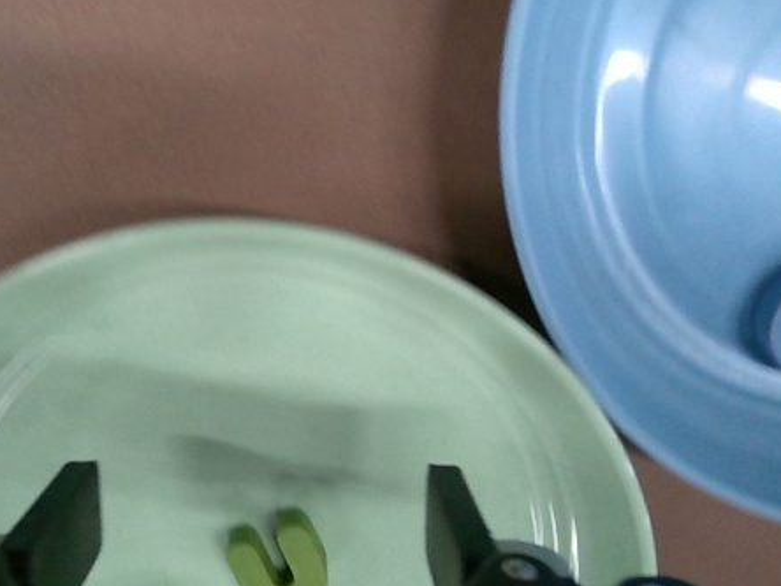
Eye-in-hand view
Where should a robot be, right or left of the green plate at [247, 370], to pull it away from the side edge of the picture it's nearest? right
If you push the green plate at [247, 370] toward the centre of the photo, on which side of it are you, right or left? left
